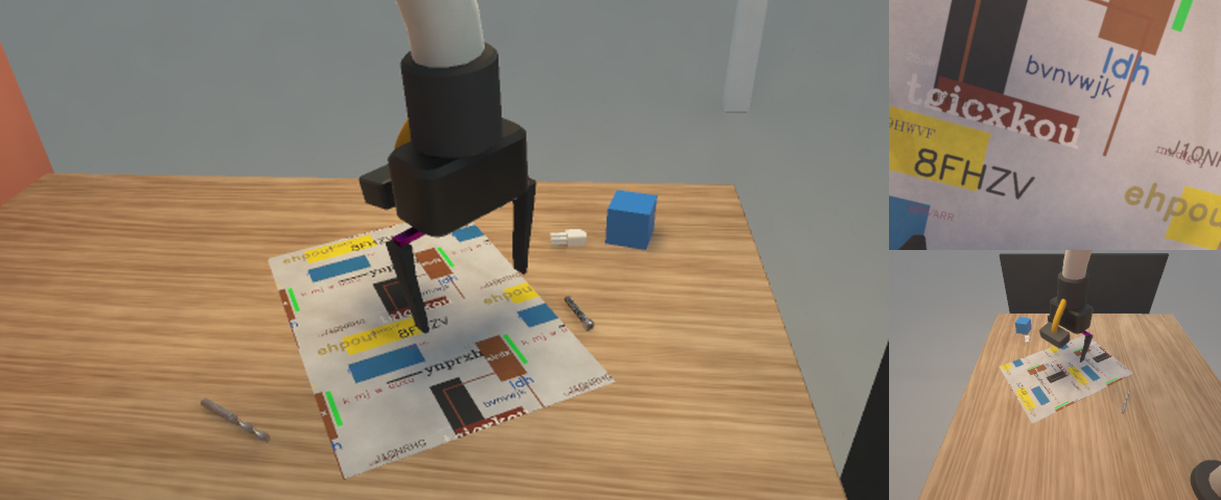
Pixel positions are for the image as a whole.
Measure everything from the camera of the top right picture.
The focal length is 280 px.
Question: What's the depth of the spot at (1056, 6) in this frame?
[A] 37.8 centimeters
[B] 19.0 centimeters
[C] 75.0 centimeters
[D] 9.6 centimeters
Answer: [D] 9.6 centimeters

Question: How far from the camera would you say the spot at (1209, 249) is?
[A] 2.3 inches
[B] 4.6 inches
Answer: [B] 4.6 inches

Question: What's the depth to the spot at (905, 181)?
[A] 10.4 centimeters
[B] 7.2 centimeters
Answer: [A] 10.4 centimeters

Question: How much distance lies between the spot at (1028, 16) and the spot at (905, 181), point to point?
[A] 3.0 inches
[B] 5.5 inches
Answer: [A] 3.0 inches

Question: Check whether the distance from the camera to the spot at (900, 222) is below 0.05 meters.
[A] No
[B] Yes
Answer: [A] No

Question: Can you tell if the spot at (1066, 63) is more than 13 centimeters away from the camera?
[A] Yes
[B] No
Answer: [B] No

